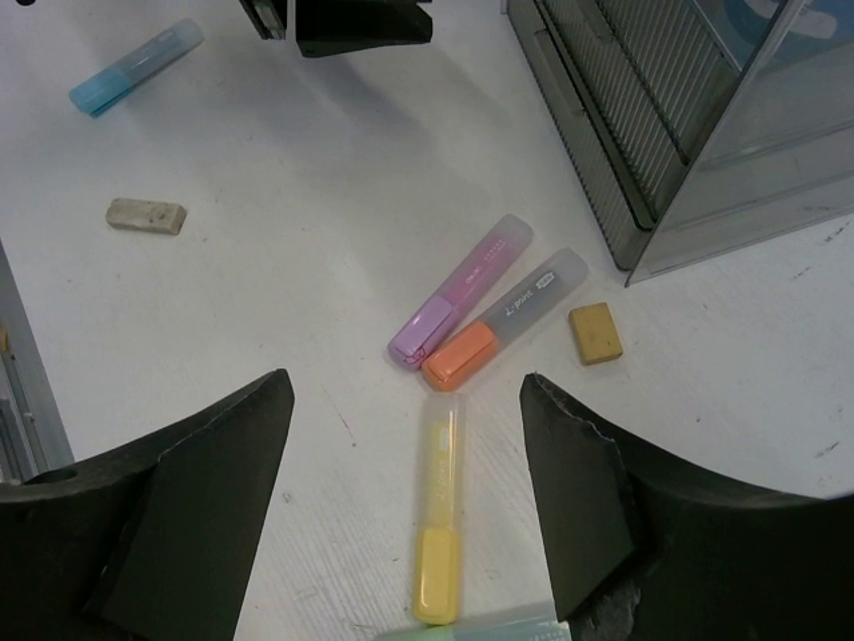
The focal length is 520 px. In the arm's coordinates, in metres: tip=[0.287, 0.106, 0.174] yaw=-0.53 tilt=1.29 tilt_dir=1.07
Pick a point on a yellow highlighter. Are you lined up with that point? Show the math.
Yellow highlighter: at (441, 514)
Going straight down, the gripper lands at: (441, 462)
Offset right in the picture ≈ 0.000 m
Offset up in the picture ≈ -0.027 m
Picture right, in the arm's axes = (cos(yaw), sin(yaw)) = (cos(-0.53), sin(-0.53)) = (0.863, -0.506)
Picture up, in the arm's axes = (-sin(yaw), cos(yaw)) = (0.506, 0.863)
Move = offset right × picture right + offset up × picture up = 0.000 × (0.863, -0.506) + (-0.027) × (0.506, 0.863) = (-0.014, -0.023) m
New position = tip + move = (0.287, 0.106) + (-0.014, -0.023) = (0.273, 0.083) m
Distance to move = √((-0.014)² + (-0.023)²) = 0.027 m
Lined up (within 0.02 m)? 0.027 ≥ 0.02, so no
